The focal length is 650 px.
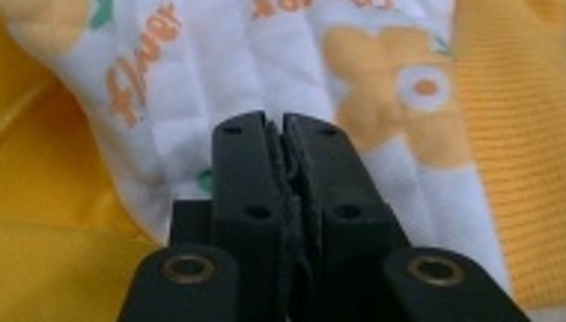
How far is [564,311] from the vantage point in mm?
138

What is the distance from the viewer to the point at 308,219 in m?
0.083

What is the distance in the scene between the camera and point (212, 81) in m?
0.105

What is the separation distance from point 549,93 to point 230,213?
2.15 inches

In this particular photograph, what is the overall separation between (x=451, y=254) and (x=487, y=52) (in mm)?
55

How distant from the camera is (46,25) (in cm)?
8.4

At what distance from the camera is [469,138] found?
97 millimetres

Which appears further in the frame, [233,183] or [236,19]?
[236,19]

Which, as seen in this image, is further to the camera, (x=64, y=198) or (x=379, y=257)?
(x=64, y=198)

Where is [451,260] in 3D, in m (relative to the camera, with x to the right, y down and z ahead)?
(0.018, 0.011, 0.074)

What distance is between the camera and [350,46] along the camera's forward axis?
101 millimetres

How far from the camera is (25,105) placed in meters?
0.096

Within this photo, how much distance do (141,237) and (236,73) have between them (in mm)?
30

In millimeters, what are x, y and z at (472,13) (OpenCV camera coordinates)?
(37, -30, 132)

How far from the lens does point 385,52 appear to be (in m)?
0.100

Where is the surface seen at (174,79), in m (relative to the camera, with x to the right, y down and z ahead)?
(-0.018, -0.013, 0.105)

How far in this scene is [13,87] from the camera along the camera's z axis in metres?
0.098

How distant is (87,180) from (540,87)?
0.073 metres

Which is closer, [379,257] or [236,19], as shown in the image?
[379,257]
